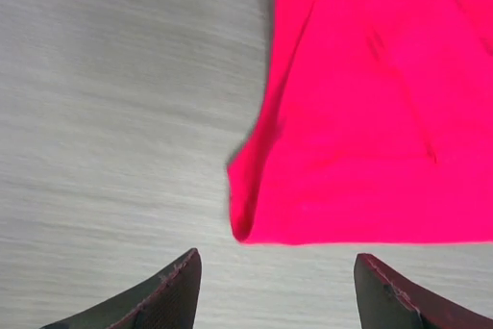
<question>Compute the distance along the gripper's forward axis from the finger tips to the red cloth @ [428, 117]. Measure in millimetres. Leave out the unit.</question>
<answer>143</answer>
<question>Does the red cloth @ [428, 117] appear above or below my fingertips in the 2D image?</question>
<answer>above</answer>
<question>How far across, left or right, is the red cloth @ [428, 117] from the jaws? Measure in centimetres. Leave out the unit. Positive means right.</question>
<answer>10.5</answer>
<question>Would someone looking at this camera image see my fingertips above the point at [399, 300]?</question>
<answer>yes</answer>
